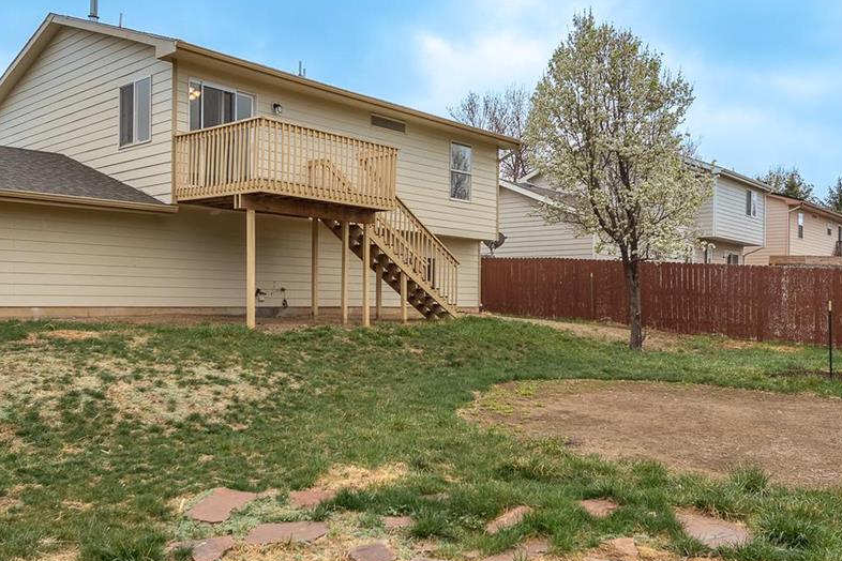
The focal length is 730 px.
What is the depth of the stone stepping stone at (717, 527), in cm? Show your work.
Endpoints: (675, 517), (751, 537)
Actual size ≈ 41.7 cm
Size in the image = √((751 − 675)² + (537 − 517)²) = 79 px
Depth = focal length × actual size / size in the image = 730 × 41.7 / 79 = 385.3 cm
